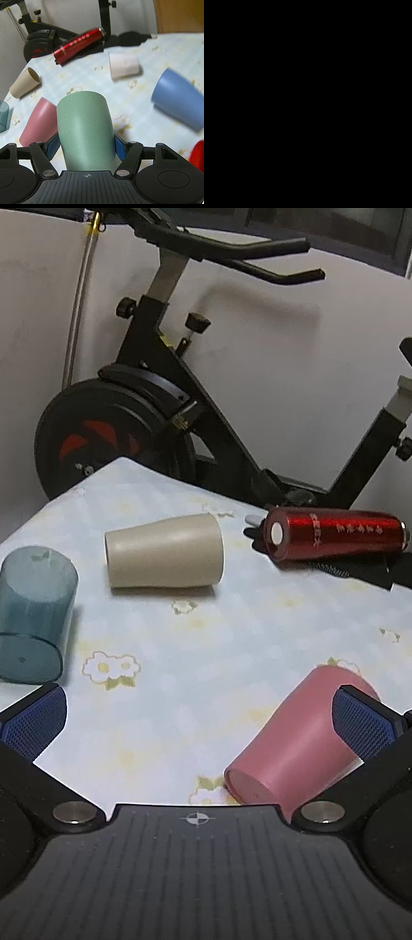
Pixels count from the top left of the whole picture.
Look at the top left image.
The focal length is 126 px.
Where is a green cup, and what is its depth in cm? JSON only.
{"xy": [83, 129], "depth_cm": 11.0}
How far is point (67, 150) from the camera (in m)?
0.110
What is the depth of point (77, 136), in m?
0.109
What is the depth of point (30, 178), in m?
0.048
